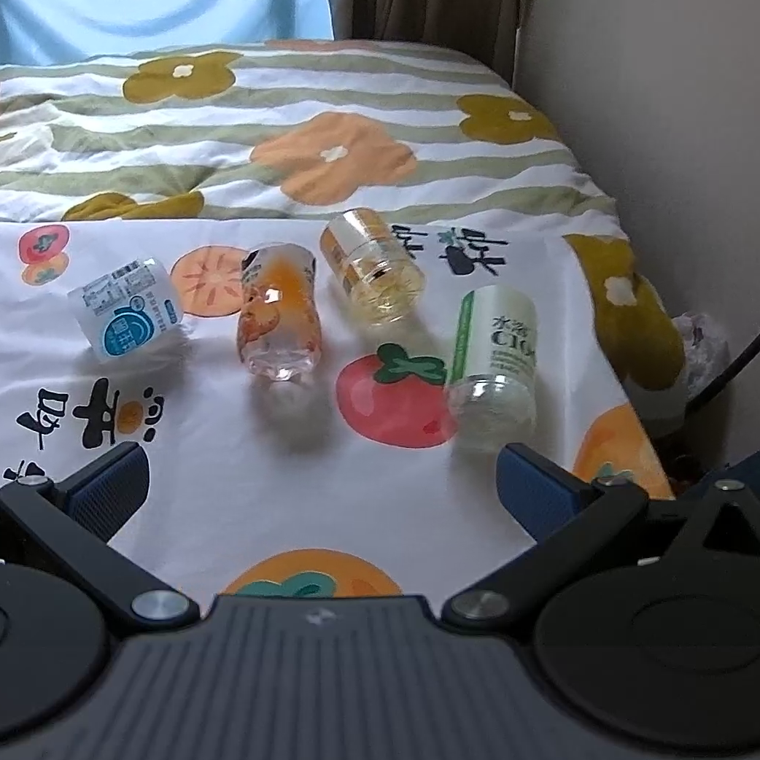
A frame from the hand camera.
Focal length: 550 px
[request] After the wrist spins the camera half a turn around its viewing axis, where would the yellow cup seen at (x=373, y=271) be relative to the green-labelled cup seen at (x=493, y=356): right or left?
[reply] right
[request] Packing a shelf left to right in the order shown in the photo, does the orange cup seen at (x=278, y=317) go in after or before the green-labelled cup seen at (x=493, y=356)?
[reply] before
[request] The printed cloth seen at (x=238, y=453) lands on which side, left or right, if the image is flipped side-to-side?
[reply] right
